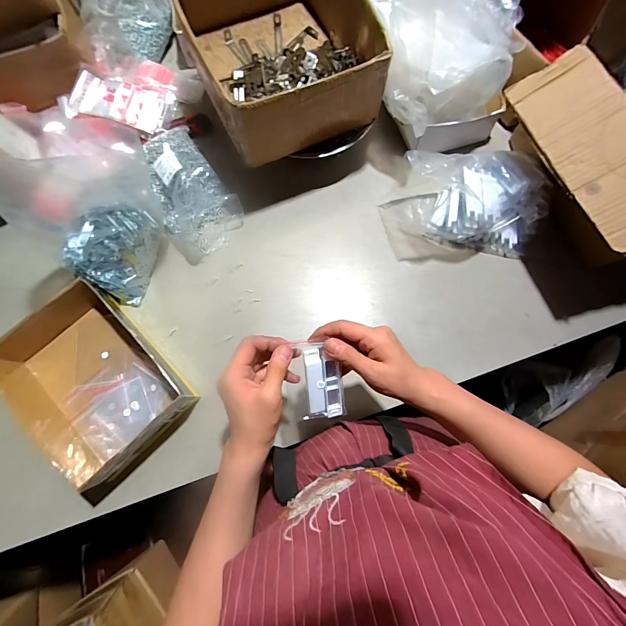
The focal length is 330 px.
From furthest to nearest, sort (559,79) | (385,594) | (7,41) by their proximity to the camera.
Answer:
(7,41) → (559,79) → (385,594)

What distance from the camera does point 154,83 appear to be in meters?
0.637

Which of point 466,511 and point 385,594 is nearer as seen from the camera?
point 385,594

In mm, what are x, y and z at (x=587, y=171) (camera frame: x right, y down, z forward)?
(373, -192, 454)

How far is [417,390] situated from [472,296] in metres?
0.299

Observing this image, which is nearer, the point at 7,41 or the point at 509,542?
the point at 509,542

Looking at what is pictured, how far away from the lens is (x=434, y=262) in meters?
0.591

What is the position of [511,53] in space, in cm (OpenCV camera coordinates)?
(30.3, -39.6, 51.0)

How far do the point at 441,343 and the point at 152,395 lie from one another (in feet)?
1.566

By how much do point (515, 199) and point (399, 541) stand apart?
54.1 cm

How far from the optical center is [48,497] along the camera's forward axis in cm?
49.4

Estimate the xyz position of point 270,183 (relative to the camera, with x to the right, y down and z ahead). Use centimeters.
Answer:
(-9.1, -27.5, 70.7)

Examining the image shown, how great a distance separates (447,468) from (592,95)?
0.532 metres

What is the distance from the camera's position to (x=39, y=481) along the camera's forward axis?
19.64 inches

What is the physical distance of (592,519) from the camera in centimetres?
26.0

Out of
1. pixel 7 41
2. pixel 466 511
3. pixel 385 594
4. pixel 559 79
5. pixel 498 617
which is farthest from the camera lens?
pixel 7 41

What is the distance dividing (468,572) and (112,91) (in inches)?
32.13

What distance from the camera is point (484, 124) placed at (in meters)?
0.604

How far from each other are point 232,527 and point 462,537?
0.225 metres

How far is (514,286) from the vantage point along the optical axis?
1.908 ft

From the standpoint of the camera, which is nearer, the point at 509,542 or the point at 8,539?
the point at 509,542

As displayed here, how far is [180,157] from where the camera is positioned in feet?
1.869

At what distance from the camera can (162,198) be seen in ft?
1.839
